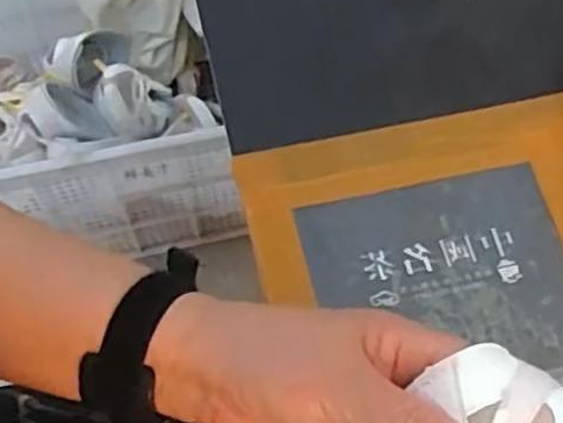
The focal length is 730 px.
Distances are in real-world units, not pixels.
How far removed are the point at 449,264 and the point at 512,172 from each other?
0.074m

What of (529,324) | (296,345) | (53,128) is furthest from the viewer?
(53,128)

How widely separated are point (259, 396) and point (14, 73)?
1096 millimetres

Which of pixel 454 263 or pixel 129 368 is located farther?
pixel 454 263

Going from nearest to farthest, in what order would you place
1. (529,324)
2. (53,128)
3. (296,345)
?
(296,345), (529,324), (53,128)

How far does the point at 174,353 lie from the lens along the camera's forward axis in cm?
31.5

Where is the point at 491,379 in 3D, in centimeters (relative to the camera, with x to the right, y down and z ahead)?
(8.4, 6.7, 28.7)

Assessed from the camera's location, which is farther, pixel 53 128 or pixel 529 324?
pixel 53 128

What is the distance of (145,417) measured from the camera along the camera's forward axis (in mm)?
349

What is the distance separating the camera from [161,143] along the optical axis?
0.948 m

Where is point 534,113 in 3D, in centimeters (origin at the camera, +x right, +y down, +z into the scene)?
(15.7, -6.0, 44.8)

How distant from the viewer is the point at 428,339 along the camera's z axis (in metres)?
0.307

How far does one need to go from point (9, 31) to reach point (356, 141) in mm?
959

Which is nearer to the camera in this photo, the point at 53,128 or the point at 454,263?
the point at 454,263

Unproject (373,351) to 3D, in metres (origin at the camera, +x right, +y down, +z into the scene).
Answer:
(0.038, 0.058, 0.301)

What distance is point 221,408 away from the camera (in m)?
0.314

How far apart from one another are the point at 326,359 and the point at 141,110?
0.837 m

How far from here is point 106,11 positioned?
114.7cm

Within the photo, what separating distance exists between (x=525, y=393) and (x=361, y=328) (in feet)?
0.231

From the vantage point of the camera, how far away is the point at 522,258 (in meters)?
0.400

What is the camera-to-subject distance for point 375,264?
0.397 meters

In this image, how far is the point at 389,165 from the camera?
0.430 metres

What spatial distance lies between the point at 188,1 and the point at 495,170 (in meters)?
0.821
